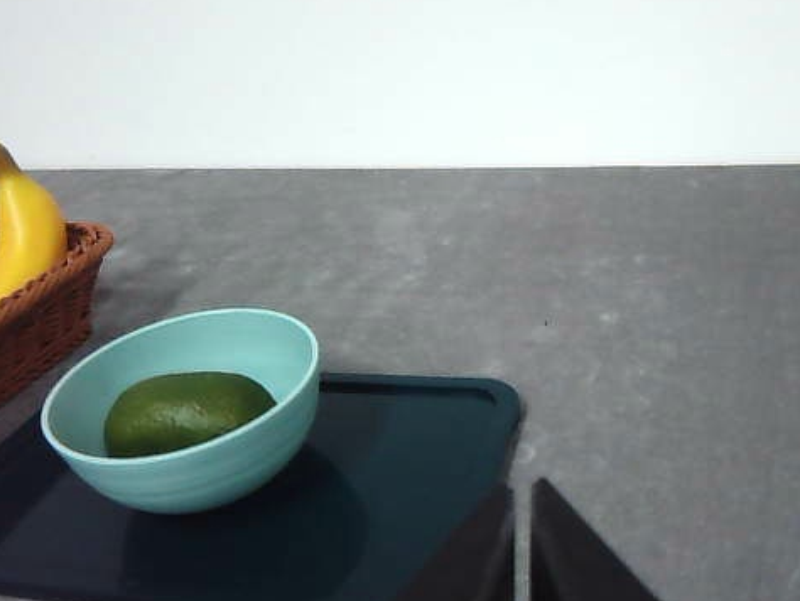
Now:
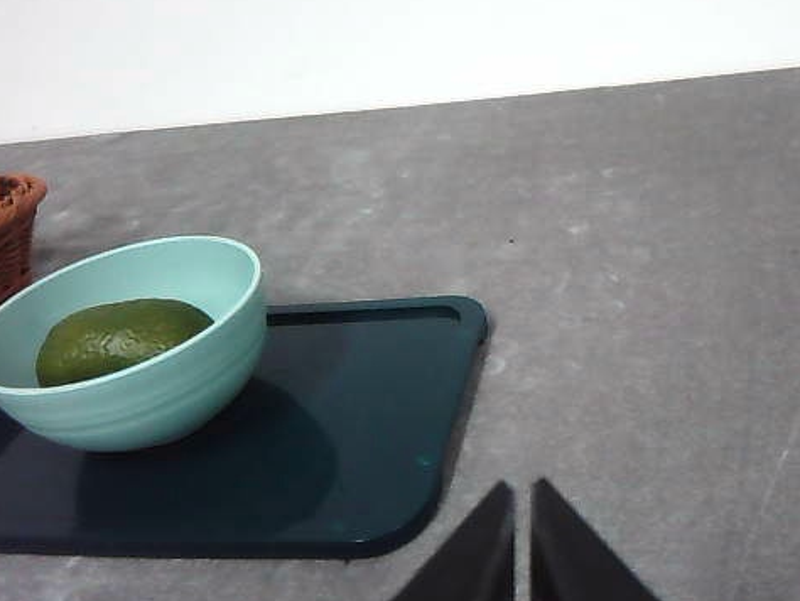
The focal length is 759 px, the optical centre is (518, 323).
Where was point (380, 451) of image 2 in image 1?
[416, 534]
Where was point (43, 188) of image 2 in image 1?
[109, 238]
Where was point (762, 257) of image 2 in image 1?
[783, 364]
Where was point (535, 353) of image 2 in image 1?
[565, 445]
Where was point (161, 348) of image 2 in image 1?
[224, 423]
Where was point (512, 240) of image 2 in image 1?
[546, 322]
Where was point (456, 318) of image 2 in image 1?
[491, 401]
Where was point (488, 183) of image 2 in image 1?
[525, 259]
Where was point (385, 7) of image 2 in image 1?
[438, 77]
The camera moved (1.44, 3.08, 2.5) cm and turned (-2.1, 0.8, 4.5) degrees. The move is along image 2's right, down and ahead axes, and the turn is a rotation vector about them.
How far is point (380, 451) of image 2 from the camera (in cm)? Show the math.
Same point in image 1: (416, 534)
Lens distortion: small
Corrected for the turn = (416, 534) rotated by (2.1, -0.8, -4.5) degrees = (422, 512)
Disparity in y = 512 - 451 = 61 px
Pixels from centre = 512 - 323 = 189 px
Depth = (focal length · move down - pixels from centre · move ahead) / disparity = (759 · 3.08 - 189 · 2.5) / 61 = (2337.72 - 472.5) / 61 = 1865.22 / 61 = 30.6 cm
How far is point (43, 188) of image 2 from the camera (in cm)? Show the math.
Same point in image 1: (109, 238)
Lens distortion: small
Corrected for the turn = (109, 238) rotated by (2.1, -0.8, -4.5) degrees = (87, 242)
Disparity in y = 242 - 188 = 54 px
Pixels from centre = 242 - 323 = -81 px
Depth = (focal length · move down - pixels from centre · move ahead) / disparity = (759 · 3.08 - (-81) · 2.5) / 54 = (2337.72 - (-202.5)) / 54 = 2540.22 / 54 = 47.0 cm
